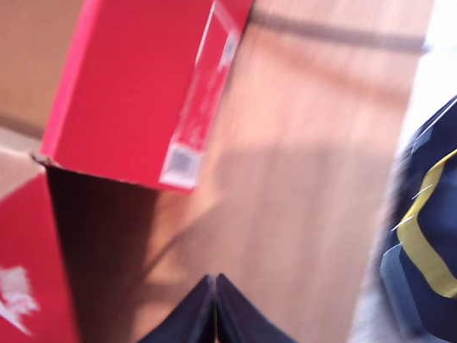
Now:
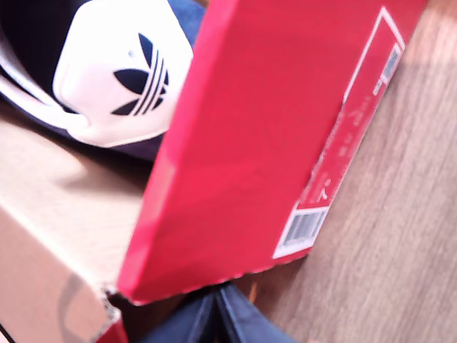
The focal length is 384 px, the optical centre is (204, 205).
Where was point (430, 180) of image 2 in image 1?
[256, 148]
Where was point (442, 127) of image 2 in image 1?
[260, 113]
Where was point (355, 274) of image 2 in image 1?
[214, 223]
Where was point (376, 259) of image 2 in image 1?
[227, 209]
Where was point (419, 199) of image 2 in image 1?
[250, 162]
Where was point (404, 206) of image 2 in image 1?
[242, 169]
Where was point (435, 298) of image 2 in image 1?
[266, 228]
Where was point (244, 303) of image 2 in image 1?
on the gripper
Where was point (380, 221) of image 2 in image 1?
[228, 181]
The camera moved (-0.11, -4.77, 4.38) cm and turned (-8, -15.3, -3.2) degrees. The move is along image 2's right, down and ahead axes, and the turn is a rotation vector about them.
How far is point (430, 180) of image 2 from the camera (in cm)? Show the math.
In image 1: (256, 148)
Lens distortion: small
Without the rotation = (256, 148) rotated by (8, 15.3, 3.2) degrees = (376, 91)
Parallax in y = 91 − 180 = -89 px
Pixels from centre = 91 − 205 = -114 px
Depth = (focal length × move down − pixels from centre × move ahead) ÷ parallax = (384 × (-4.77) − (-114) × 4.38) ÷ (-89) = (-1831.68 − (-499.32)) ÷ (-89) = -1332.36 ÷ (-89) = 15.0 cm
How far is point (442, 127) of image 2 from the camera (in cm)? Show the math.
In image 1: (260, 113)
Lens distortion: small
Without the rotation = (260, 113) rotated by (8, 15.3, 3.2) degrees = (385, 50)
Parallax in y = 50 − 127 = -77 px
Pixels from centre = 50 − 205 = -155 px
Depth = (focal length × move down − pixels from centre × move ahead) ÷ parallax = (384 × (-4.77) − (-155) × 4.38) ÷ (-77) = (-1831.68 − (-678.9)) ÷ (-77) = -1152.78 ÷ (-77) = 15.0 cm
